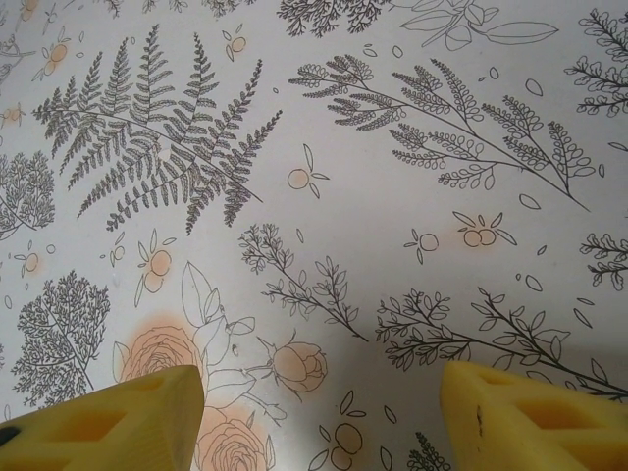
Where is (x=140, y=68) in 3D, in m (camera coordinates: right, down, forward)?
(-0.087, -0.083, 0.188)

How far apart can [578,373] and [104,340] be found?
0.167 meters

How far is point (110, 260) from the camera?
0.166 m

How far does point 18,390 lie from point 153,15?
190 mm

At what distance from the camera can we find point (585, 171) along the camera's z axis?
0.107 m

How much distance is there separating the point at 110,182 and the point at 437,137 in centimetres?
14.6

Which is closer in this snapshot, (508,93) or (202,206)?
(508,93)

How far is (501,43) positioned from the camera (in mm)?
124

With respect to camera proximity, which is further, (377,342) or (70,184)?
(70,184)

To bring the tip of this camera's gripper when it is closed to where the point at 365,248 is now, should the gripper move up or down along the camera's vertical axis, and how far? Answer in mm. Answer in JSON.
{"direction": "up", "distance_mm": 31}

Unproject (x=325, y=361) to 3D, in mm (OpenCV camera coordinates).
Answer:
(3, 40, 122)

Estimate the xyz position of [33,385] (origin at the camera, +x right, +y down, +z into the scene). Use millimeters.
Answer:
(-125, 66, 167)

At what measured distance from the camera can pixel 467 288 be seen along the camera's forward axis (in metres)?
0.112

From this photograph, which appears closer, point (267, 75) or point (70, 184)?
point (267, 75)

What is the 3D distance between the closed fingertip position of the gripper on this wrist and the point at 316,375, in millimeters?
31

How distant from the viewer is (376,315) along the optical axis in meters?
0.120

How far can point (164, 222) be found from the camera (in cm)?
16.0

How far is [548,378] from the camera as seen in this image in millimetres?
100

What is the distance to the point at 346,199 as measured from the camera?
0.132m

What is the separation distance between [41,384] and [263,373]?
110 millimetres

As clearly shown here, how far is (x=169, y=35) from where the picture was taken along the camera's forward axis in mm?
185

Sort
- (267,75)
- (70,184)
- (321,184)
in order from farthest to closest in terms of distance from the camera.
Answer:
(70,184) > (267,75) > (321,184)

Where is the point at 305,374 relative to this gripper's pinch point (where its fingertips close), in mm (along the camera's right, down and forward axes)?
(-5, 9, 31)

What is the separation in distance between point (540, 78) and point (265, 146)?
96 millimetres

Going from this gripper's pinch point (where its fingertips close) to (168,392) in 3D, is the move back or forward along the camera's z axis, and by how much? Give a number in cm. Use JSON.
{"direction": "back", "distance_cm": 1.7}

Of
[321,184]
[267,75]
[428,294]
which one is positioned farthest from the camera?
[267,75]

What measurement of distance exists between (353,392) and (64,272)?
145 mm
